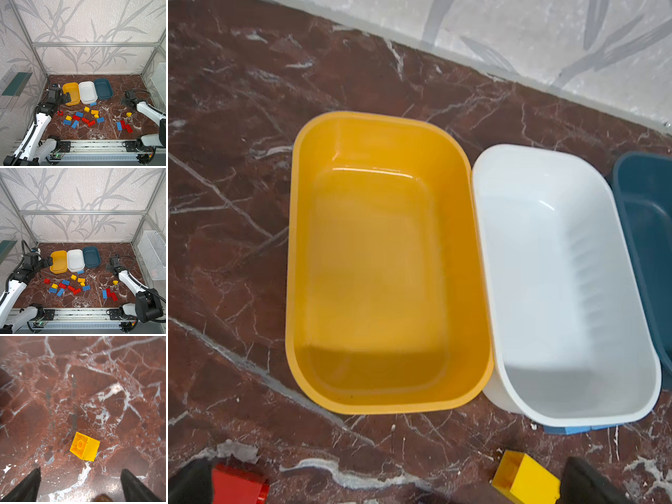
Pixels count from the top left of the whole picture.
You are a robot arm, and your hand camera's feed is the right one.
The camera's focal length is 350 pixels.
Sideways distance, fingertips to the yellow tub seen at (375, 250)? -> 0.6 cm to the left
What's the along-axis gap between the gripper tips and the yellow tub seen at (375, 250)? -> Around 26.6 cm
